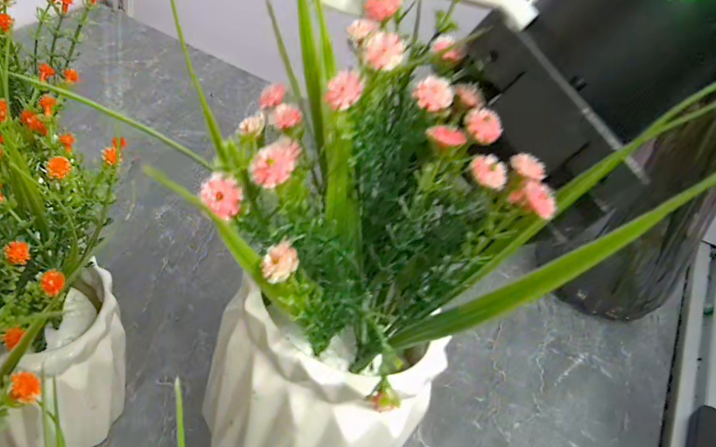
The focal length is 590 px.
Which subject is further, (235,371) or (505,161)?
(235,371)

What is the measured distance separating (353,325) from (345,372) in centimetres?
1.6

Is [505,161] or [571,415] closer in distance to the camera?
[505,161]

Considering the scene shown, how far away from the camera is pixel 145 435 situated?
1.032 ft

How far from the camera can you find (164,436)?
0.32 m

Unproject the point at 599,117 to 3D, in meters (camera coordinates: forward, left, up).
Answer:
(0.182, -0.063, 0.026)

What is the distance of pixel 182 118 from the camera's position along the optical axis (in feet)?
1.88

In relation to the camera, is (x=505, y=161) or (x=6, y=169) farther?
(x=6, y=169)

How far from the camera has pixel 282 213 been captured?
0.16 metres

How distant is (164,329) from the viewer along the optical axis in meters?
0.37

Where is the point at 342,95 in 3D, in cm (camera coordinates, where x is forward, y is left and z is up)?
(17.4, 0.6, 3.3)

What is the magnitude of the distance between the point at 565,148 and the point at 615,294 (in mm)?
345

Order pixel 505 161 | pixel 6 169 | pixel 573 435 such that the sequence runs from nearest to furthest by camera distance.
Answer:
pixel 505 161 → pixel 6 169 → pixel 573 435

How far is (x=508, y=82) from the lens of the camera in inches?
7.26

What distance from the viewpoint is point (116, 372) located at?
0.977ft

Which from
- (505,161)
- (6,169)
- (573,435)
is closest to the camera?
(505,161)

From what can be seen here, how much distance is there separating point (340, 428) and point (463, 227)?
0.08 m

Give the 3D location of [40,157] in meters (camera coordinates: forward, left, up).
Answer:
(0.228, 0.132, 0.027)

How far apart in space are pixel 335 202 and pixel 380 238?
0.063 ft

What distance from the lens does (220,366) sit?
24.2cm

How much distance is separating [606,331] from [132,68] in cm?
50.9

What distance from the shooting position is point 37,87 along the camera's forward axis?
0.25 m

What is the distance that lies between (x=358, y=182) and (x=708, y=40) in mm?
99
